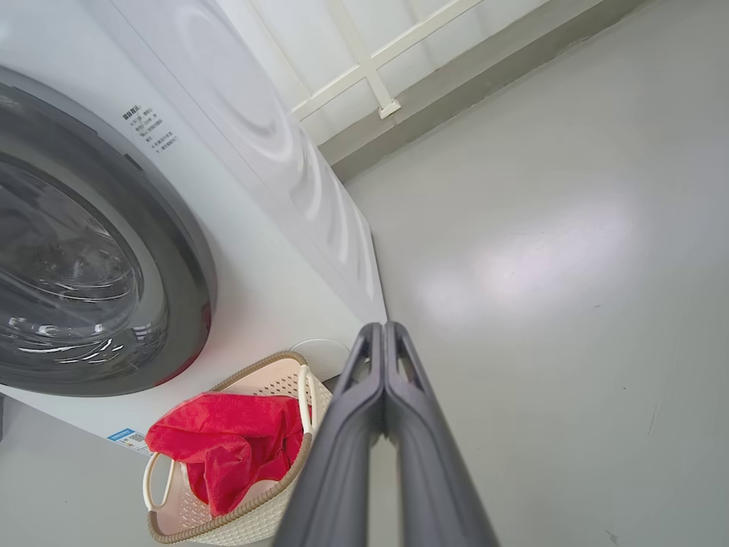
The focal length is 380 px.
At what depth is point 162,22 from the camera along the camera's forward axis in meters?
0.422

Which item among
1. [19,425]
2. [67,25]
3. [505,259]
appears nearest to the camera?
[67,25]

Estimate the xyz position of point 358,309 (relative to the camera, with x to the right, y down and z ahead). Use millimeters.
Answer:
(-10, 56, 581)

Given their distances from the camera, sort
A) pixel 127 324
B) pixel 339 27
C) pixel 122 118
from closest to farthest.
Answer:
pixel 122 118
pixel 127 324
pixel 339 27

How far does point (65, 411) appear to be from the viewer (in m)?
0.661

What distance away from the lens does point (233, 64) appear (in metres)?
0.571

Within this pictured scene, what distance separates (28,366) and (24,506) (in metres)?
0.852

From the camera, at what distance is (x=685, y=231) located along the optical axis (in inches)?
20.19

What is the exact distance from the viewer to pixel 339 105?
4.054ft

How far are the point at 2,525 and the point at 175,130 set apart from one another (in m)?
1.369

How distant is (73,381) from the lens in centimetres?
55.5

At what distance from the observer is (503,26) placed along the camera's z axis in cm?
119.9

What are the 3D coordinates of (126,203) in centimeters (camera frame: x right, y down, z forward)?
(-24.6, -7.2, 38.3)

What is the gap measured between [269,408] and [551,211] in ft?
1.936

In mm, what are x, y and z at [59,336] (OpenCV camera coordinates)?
(-460, 95, 556)

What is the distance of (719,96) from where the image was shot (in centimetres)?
63.1

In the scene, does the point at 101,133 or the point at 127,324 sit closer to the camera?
the point at 101,133

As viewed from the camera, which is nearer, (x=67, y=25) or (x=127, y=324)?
(x=67, y=25)

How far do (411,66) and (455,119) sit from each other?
28.8 cm

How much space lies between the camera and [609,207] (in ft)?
2.004

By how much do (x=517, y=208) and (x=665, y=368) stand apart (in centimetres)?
39.0

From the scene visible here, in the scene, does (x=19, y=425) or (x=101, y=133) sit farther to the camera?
(x=19, y=425)

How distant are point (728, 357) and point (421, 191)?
2.266 ft
